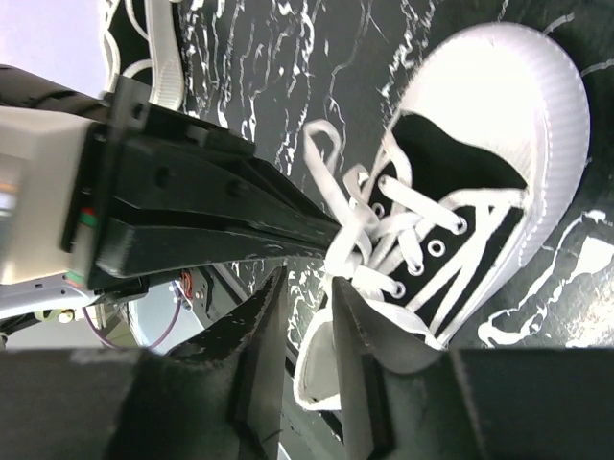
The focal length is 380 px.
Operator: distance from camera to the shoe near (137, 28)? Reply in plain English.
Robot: I'd estimate 42.6 cm.
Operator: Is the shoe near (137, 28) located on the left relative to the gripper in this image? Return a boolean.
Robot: True
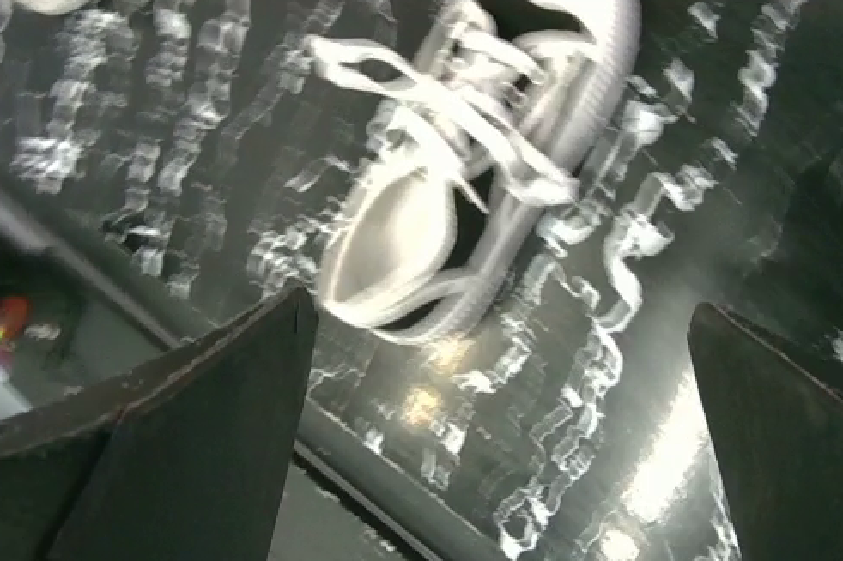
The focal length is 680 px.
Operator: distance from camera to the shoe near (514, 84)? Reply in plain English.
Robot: I'd estimate 34.4 cm.
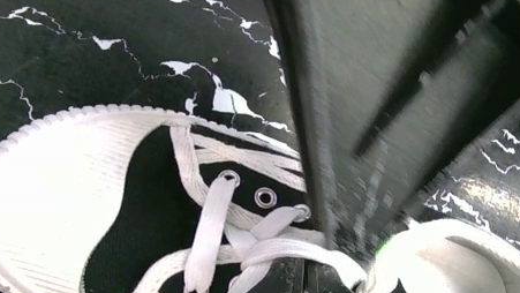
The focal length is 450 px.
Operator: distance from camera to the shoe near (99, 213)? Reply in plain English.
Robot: I'd estimate 16.1 cm.
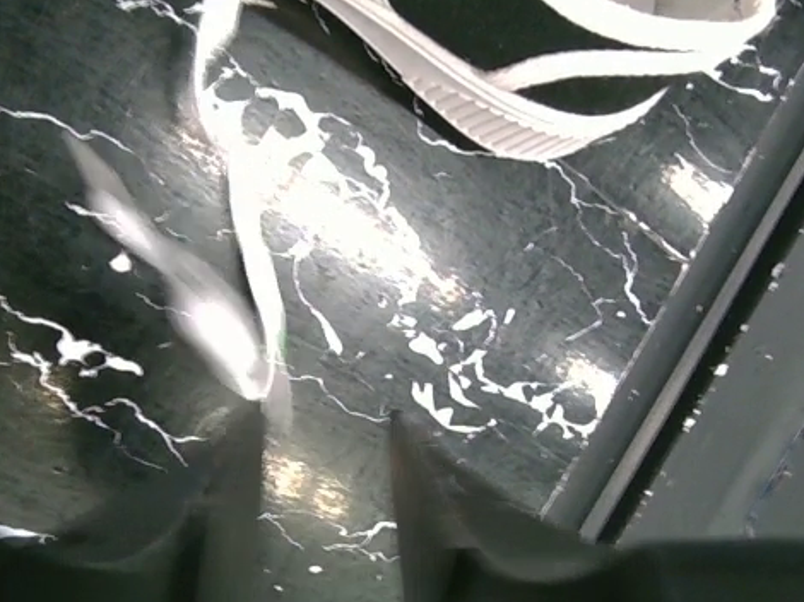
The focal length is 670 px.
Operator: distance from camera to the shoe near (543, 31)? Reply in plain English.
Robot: I'd estimate 16.1 cm.
